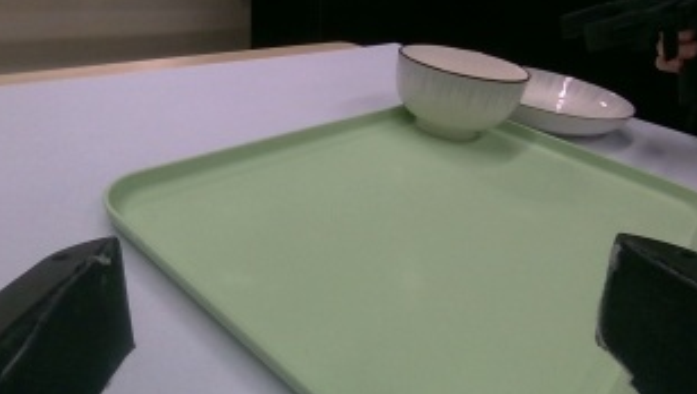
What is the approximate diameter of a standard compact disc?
A standard compact disc is approximately 12 centimetres in diameter.
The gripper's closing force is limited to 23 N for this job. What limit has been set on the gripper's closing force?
23 N
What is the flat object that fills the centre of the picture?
A green tray
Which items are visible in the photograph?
Green tray, bowl, shallow dish, table, black gripper fingers
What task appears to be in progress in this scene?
Arranging tableware
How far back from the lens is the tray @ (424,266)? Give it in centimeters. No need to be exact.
27
